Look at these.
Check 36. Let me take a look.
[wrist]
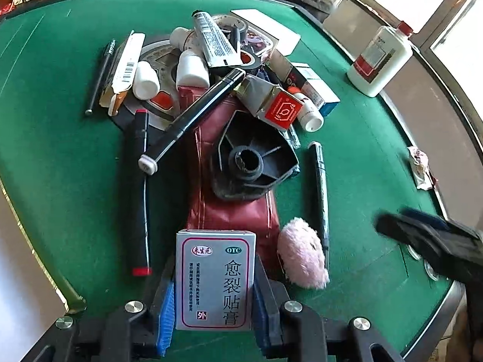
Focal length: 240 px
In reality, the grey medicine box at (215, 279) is 0.033m wide.
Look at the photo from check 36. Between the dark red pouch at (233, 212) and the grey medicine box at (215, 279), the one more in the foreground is the grey medicine box.
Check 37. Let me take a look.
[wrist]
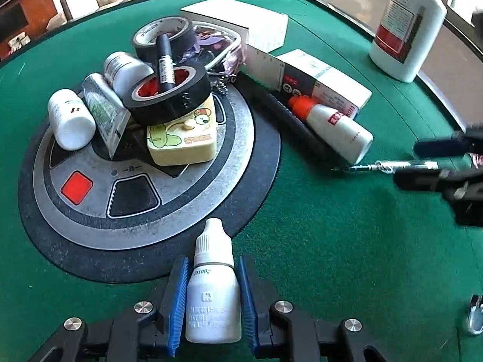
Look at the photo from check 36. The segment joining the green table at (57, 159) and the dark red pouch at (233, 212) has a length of 0.162m.
